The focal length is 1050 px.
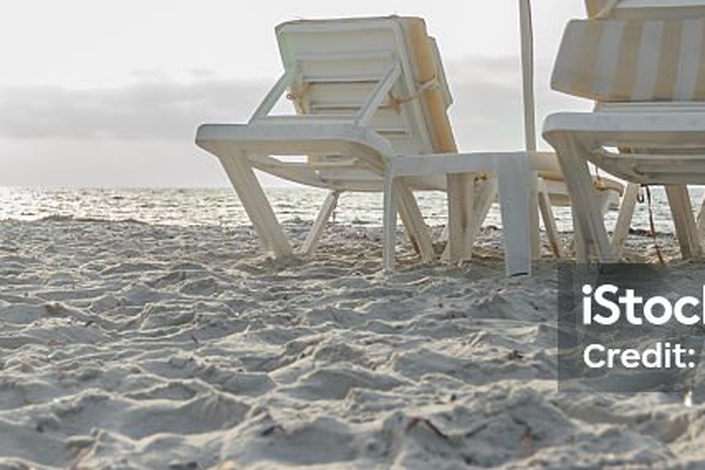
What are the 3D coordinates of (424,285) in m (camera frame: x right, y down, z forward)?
(0.29, 0.20, 4.23)

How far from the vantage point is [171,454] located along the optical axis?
6.94ft

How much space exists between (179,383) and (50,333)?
88 cm

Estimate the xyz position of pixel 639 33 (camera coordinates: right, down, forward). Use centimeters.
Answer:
(128, -90, 459)

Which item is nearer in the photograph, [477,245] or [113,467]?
[113,467]

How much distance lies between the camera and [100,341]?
3.27 meters

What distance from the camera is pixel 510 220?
4.47 m

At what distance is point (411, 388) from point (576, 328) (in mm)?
954

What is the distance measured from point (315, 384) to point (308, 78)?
9.25 feet

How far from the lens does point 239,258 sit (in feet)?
19.0

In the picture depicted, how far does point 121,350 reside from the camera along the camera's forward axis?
3.11 meters

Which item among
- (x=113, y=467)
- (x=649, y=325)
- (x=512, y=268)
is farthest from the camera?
(x=512, y=268)

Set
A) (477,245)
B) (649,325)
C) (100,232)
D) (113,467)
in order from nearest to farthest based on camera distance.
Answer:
(113,467) → (649,325) → (477,245) → (100,232)

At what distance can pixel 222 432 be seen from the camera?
2.27 metres

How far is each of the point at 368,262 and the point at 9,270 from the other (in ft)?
5.79

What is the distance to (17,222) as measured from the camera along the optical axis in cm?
954

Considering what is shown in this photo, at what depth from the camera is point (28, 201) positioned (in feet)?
104

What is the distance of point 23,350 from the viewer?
311 cm

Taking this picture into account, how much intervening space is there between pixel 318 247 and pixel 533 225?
8.06 ft

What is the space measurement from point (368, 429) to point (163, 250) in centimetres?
439

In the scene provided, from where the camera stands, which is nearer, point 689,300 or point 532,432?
point 532,432

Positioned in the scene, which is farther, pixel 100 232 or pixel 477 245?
pixel 100 232

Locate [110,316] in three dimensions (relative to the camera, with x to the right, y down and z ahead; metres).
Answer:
(-0.83, 0.28, 3.71)
